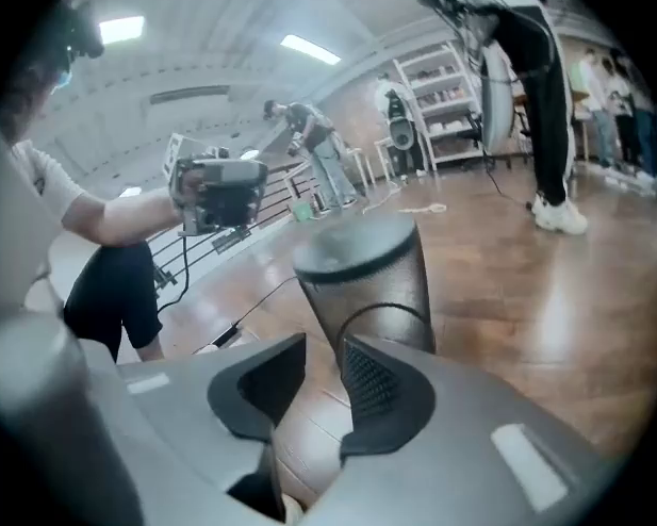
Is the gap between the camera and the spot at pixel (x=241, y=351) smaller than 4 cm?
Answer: no
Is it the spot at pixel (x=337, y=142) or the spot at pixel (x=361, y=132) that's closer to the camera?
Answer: For the spot at pixel (x=337, y=142) versus the spot at pixel (x=361, y=132), closer to the camera is the spot at pixel (x=337, y=142).
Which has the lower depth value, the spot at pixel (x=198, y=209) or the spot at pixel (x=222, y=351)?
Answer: Looking at the spot at pixel (x=198, y=209) and the spot at pixel (x=222, y=351), what sits nearer the lens is the spot at pixel (x=222, y=351).
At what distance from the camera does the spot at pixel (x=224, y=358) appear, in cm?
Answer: The camera is separated from the spot at pixel (x=224, y=358) by 6.1 cm.
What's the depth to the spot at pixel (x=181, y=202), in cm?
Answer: The camera sees the spot at pixel (x=181, y=202) at a depth of 16.7 cm.
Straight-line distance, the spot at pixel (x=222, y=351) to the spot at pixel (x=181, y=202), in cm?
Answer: The Euclidean distance from the spot at pixel (x=222, y=351) to the spot at pixel (x=181, y=202) measures 22.0 cm.
